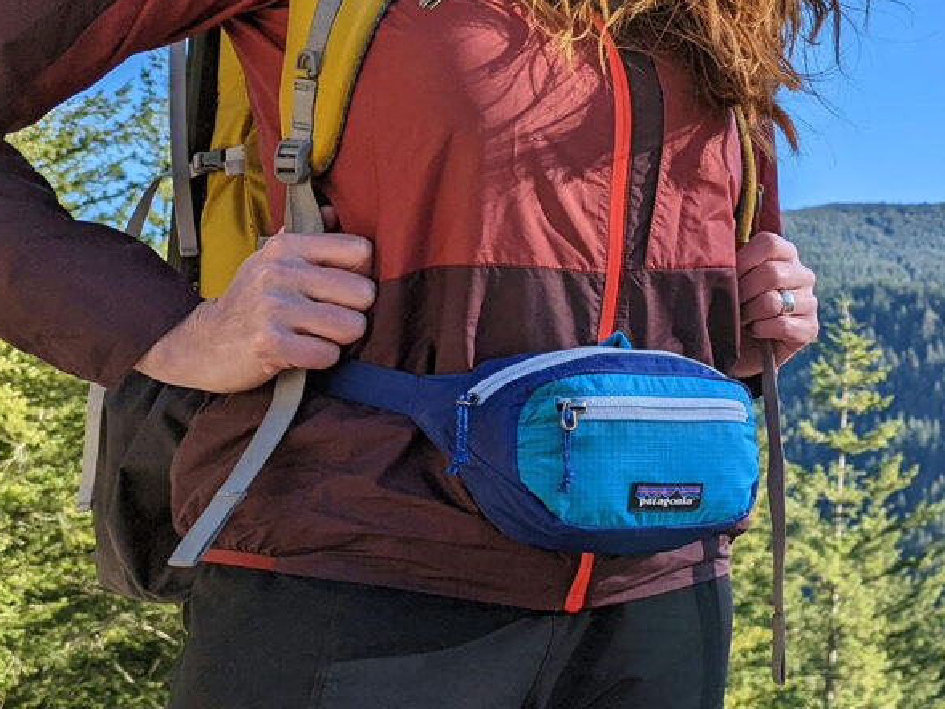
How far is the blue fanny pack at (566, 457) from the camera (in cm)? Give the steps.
Edge pixels: (322, 382), (755, 496)
True span ≈ 34.3 cm
Apparent span = √((755 - 322)² + (496 - 382)²) = 448 px
Focal length ≈ 1500 px
Depth = focal length · true span / apparent span = 1500 · 34.3 / 448 = 114.8 cm
